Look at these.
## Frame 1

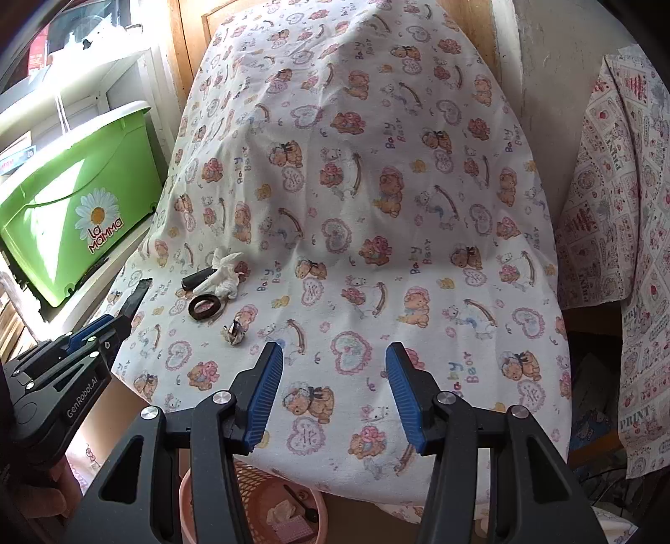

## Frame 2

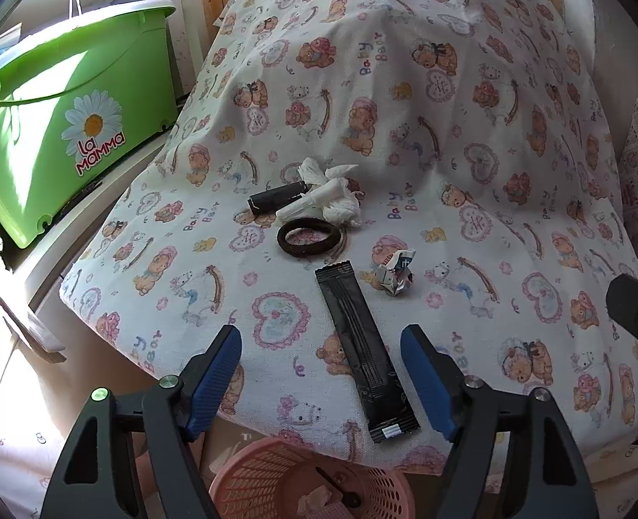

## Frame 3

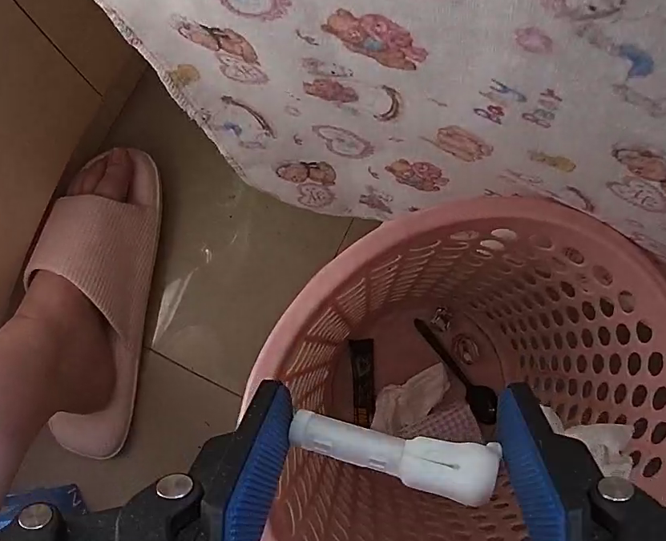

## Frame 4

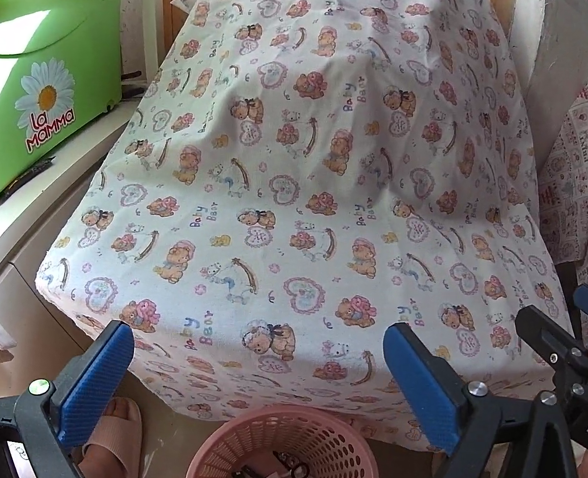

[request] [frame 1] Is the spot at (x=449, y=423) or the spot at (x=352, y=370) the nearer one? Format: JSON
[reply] {"result": "spot at (x=449, y=423)"}
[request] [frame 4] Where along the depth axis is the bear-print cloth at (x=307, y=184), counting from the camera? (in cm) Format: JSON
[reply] {"result_cm": 32.3}
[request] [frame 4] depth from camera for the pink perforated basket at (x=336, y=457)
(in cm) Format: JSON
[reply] {"result_cm": 37.5}
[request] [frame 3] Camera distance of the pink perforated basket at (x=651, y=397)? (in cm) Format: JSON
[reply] {"result_cm": 24.2}
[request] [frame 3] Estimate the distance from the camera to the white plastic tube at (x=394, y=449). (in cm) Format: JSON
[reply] {"result_cm": 12.1}
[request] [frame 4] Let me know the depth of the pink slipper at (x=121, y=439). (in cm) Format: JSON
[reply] {"result_cm": 38.0}
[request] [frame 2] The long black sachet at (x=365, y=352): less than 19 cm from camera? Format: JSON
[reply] {"result": true}
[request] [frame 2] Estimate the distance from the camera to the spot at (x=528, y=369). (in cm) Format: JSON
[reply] {"result_cm": 9.7}
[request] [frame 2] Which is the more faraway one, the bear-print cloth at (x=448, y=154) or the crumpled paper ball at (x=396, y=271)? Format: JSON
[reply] {"result": "bear-print cloth"}
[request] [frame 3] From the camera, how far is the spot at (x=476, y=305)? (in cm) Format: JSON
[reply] {"result_cm": 39.7}
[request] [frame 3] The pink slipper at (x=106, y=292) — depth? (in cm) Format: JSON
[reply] {"result_cm": 36.2}
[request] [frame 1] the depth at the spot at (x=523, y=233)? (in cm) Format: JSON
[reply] {"result_cm": 24.4}
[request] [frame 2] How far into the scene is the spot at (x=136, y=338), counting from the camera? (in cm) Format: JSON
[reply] {"result_cm": 13.0}
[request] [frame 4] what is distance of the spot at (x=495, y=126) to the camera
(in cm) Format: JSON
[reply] {"result_cm": 34.9}
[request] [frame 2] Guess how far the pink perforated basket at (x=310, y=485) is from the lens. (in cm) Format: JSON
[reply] {"result_cm": 35.4}
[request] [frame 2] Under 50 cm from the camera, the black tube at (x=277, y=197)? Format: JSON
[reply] {"result": true}
